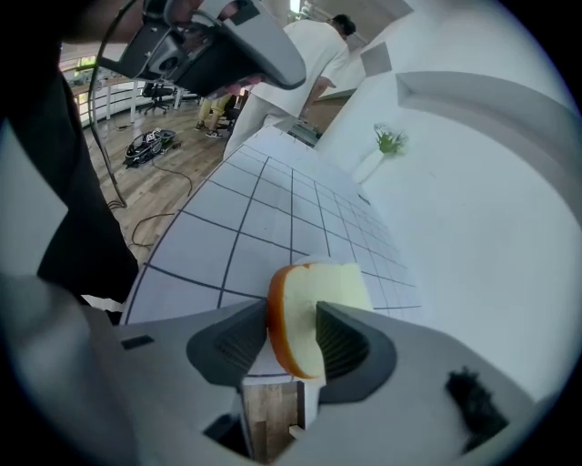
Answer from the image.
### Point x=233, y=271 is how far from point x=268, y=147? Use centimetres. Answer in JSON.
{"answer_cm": 35.6}

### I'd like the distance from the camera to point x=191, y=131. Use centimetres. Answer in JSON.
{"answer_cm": 143.5}

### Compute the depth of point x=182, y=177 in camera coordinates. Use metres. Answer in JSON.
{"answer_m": 0.939}

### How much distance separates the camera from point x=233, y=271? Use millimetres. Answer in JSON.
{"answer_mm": 127}

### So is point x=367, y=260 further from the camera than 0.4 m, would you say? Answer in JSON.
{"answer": false}

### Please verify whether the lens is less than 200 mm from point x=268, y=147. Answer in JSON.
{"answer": false}

